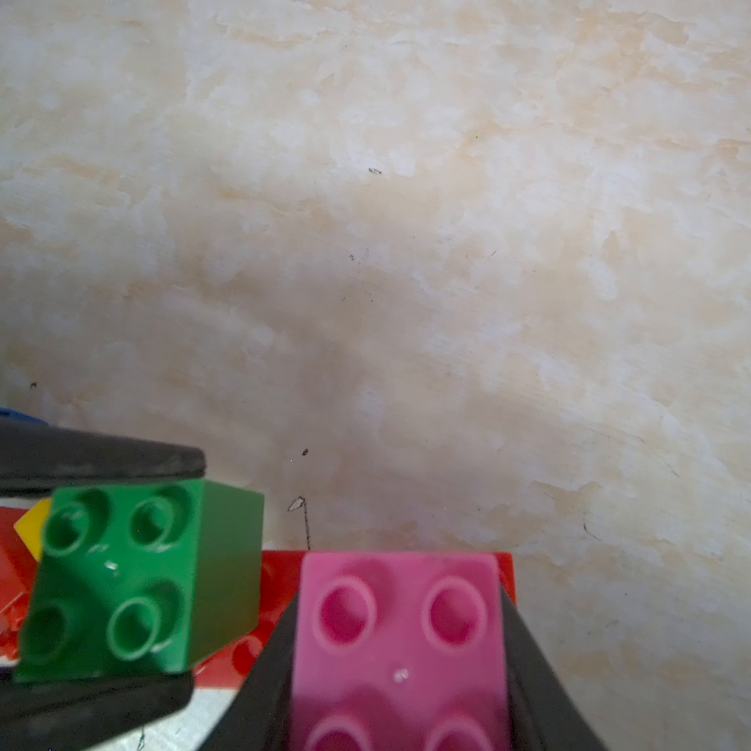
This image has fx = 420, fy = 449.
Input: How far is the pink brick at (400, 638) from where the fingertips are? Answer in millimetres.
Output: 33
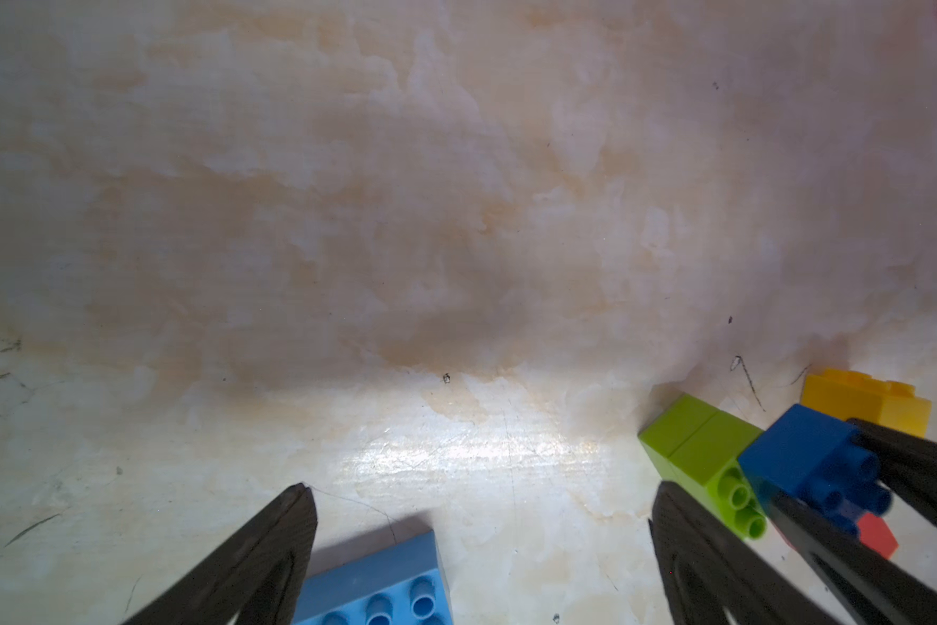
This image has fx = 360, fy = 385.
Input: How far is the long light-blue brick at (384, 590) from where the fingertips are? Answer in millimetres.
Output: 68
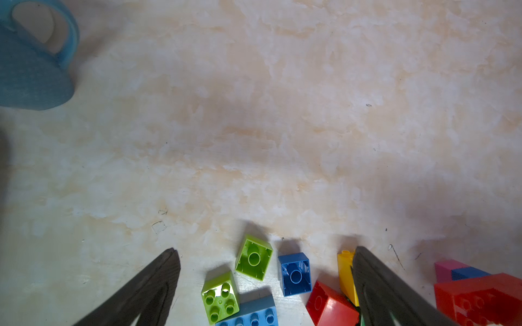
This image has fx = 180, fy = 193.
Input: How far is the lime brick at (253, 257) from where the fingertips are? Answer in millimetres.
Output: 115
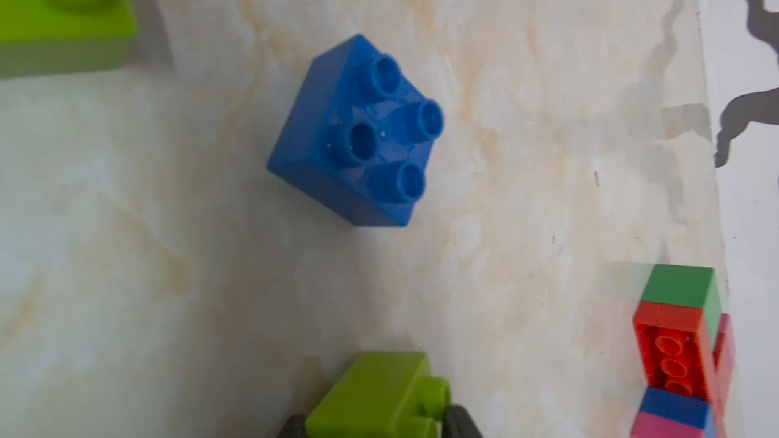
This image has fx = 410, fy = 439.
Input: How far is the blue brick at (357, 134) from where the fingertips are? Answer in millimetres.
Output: 65
